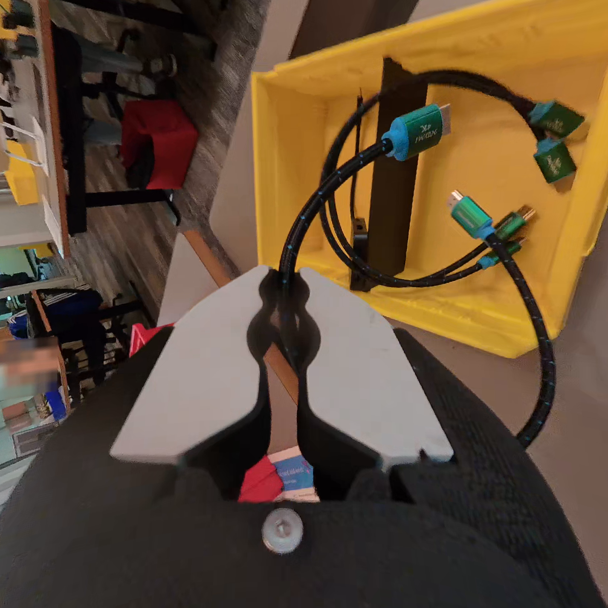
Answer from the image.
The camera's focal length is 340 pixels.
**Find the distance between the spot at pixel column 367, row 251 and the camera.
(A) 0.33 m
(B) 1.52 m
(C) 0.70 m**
A

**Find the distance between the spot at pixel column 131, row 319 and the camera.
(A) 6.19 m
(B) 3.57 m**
B

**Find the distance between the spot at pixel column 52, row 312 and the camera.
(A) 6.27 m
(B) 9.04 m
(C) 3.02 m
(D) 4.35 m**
C

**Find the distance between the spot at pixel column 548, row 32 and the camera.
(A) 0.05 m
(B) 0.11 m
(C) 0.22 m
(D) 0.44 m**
C

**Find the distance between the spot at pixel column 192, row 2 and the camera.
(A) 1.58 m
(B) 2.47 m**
A

